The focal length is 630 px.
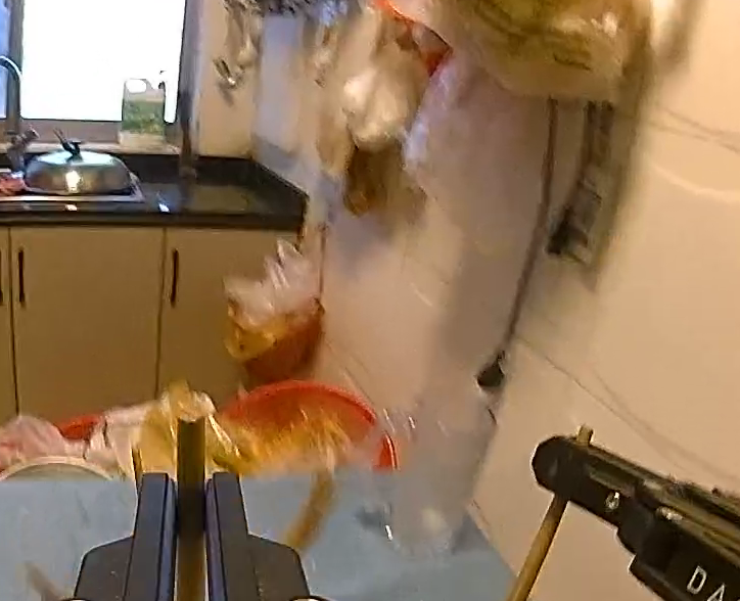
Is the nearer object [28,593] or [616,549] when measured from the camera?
[28,593]

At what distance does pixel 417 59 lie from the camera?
35.32 inches

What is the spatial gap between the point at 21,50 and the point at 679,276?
74.66 inches

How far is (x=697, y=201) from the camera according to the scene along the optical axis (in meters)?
0.56

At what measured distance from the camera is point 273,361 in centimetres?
140.5

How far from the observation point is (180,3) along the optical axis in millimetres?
1816

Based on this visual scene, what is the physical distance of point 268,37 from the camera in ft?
5.51

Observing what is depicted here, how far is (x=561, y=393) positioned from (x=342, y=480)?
28.5 centimetres

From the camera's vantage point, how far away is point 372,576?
0.56 metres

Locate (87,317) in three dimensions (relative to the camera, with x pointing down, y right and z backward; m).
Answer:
(0.038, -0.675, -1.403)

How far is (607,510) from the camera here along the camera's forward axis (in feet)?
0.59

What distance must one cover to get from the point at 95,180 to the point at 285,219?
0.50m

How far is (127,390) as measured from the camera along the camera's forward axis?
152.1 centimetres

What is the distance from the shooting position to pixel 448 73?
0.72 meters

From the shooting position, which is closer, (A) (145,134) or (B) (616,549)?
(B) (616,549)

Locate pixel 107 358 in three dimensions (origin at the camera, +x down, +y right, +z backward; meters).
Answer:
(0.144, -0.650, -1.466)

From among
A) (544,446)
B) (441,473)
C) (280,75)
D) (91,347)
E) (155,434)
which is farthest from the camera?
(280,75)

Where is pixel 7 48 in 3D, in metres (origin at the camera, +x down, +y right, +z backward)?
(-0.824, -1.083, -1.622)

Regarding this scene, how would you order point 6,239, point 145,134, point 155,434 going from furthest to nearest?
point 145,134 → point 6,239 → point 155,434

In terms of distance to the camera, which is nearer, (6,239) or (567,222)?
(567,222)

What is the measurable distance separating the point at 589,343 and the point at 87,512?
1.883ft

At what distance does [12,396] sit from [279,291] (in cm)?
75.4

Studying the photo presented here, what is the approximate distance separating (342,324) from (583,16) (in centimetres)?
89.3
